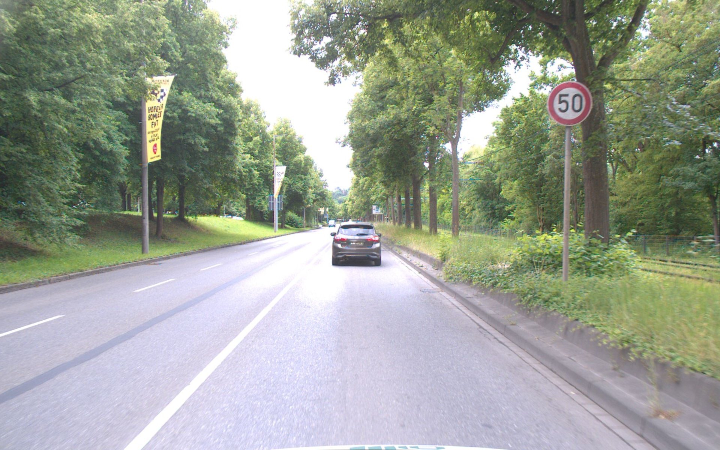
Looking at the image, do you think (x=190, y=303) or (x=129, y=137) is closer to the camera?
(x=190, y=303)

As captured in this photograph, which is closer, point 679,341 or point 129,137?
point 679,341

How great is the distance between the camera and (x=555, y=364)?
643cm

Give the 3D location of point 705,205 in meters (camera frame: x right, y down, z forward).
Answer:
(18.46, -0.82, 32.97)

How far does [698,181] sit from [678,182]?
1223 mm

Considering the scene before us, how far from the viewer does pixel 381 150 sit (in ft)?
125

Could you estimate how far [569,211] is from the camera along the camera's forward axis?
52.1m

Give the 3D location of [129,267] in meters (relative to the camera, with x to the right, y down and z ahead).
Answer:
(-8.39, 1.57, 21.48)

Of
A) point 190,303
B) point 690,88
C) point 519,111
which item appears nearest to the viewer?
point 190,303

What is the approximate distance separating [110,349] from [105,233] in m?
26.6

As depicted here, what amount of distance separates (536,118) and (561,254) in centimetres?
4481

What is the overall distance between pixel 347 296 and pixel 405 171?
3415 cm

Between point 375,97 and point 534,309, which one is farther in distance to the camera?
point 375,97

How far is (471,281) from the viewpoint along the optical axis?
13.2 meters

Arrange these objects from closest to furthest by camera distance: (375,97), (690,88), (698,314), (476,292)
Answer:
(698,314)
(476,292)
(690,88)
(375,97)

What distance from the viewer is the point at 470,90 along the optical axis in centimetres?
1680

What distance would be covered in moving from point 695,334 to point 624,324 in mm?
985

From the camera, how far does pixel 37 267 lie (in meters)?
17.2

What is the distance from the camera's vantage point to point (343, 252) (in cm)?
2057

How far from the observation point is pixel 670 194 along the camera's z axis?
33586 mm

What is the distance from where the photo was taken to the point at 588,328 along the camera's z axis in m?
6.82

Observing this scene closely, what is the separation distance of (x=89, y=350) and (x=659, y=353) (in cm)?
608

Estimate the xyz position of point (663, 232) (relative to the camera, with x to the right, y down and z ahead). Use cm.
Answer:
(1802, 65, 3660)
